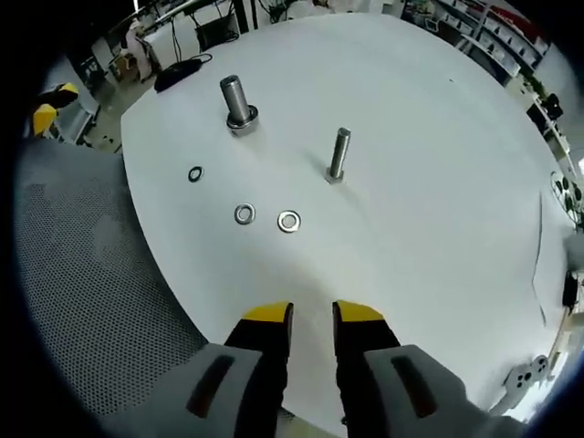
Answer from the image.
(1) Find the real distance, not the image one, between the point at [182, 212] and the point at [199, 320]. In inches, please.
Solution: 4.2 inches.
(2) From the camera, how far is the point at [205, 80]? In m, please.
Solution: 0.240 metres.
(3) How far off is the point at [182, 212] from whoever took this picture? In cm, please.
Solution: 16.7 centimetres.
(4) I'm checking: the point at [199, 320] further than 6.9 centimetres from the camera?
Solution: Yes.
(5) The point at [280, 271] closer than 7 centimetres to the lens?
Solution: No.
